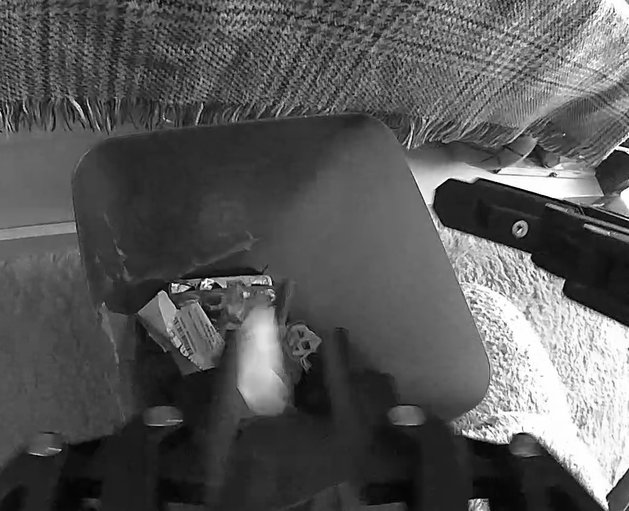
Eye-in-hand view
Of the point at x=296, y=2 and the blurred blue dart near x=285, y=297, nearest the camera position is the point at x=296, y=2.
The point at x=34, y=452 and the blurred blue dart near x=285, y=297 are 33.3 cm apart.
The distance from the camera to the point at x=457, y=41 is 18.6 cm.
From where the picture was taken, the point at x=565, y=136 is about 34.3 cm away.
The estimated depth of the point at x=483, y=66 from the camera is 21.1 cm.
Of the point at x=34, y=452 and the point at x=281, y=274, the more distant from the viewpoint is the point at x=281, y=274.
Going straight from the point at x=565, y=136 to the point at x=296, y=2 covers 33.7 cm.
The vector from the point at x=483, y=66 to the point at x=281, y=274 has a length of 26.4 cm.
